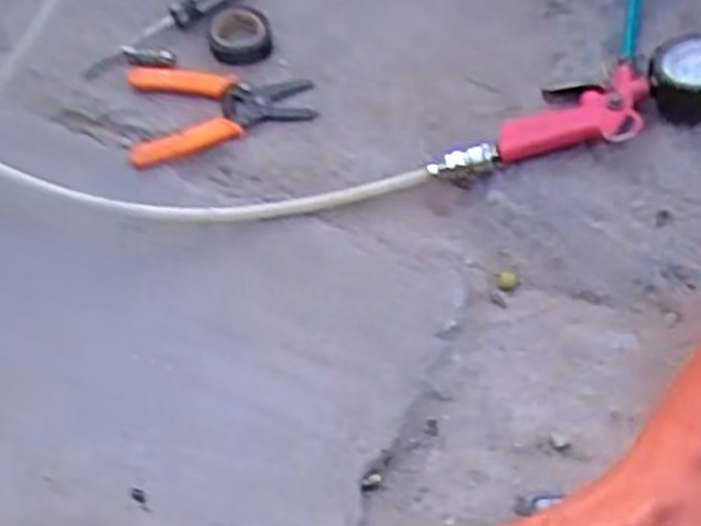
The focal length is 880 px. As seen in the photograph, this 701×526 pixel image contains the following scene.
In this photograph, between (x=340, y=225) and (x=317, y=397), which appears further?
(x=340, y=225)

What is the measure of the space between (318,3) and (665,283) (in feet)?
1.242

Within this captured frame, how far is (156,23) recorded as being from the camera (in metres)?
0.791

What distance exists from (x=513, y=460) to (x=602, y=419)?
0.228 feet

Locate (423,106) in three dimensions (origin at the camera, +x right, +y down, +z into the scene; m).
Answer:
(0.059, -0.125, 0.716)

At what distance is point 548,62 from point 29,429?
50.6cm

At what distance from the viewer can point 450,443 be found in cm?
59.5

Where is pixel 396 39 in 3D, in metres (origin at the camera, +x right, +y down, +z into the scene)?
(0.039, -0.188, 0.755)

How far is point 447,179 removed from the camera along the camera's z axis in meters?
0.688

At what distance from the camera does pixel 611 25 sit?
0.777m

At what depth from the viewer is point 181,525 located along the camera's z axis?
1.892 feet

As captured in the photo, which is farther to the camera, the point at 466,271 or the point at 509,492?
the point at 466,271

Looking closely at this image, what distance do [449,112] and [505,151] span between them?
0.219ft

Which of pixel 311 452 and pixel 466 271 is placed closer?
pixel 311 452

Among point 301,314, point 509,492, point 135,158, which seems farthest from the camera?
point 135,158

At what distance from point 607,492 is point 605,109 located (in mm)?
479

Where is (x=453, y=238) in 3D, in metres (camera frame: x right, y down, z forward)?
(0.080, -0.018, 0.677)

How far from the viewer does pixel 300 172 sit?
0.713 metres

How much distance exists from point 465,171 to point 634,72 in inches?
6.43

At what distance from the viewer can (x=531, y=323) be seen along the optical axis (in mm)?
634

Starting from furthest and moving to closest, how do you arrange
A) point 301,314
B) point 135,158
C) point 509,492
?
point 135,158 → point 301,314 → point 509,492

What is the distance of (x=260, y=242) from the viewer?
2.199 ft

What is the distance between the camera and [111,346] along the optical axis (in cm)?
62.9
